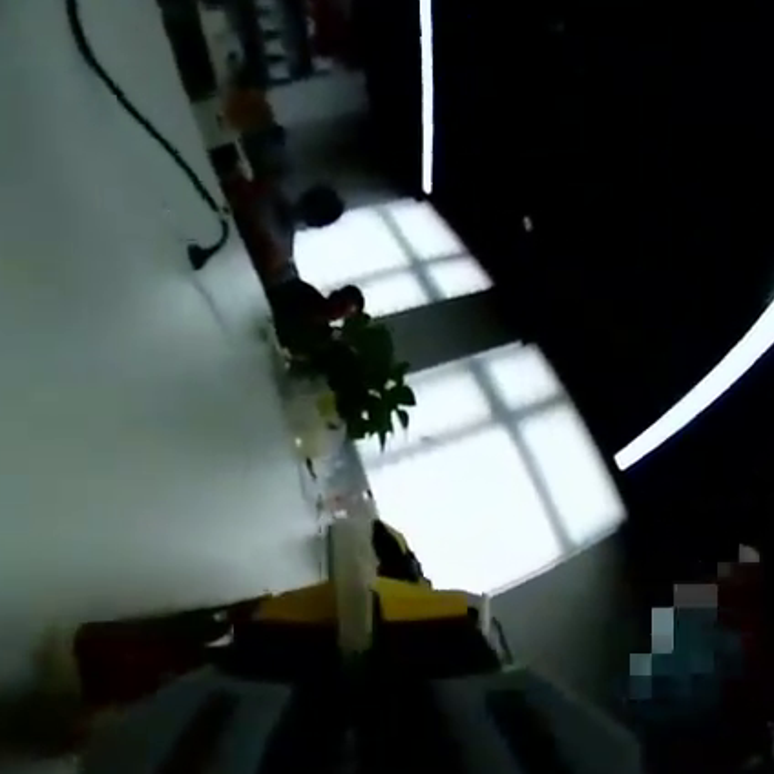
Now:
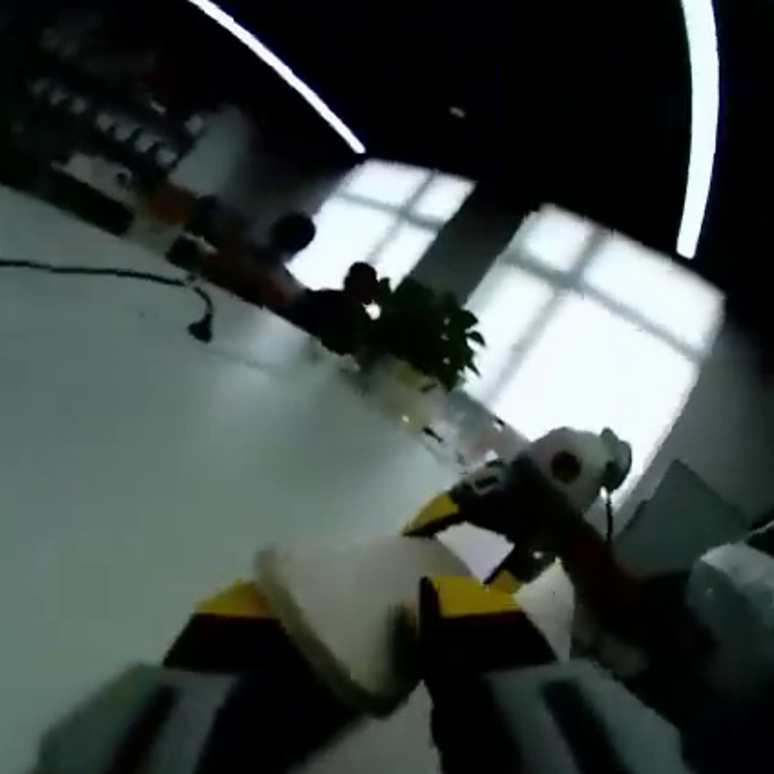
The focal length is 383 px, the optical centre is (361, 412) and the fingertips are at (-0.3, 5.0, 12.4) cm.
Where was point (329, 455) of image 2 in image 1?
[210, 435]
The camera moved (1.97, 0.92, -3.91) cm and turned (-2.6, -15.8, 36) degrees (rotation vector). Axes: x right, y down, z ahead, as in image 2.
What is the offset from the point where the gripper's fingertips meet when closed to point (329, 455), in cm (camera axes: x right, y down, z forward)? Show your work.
In image 1: (210, 435)
Lens distortion: too large to triangulate
Depth ≈ 38.1 cm
Right of the camera = (x − centre x) × depth ÷ focal length = (329 − 361) × 38.1 ÷ 383 = -3.2 cm
Down from the camera = (y − centre y) × depth ÷ focal length = (455 − 412) × 38.1 ÷ 383 = 4.3 cm
Offset = (right, down, depth) − fingertips = (-3.2, 4.3, 38.1) − (-0.3, 5.0, 12.4) = (-2.9, -0.7, 25.7) cm
Is that point where the fingertips would close? no
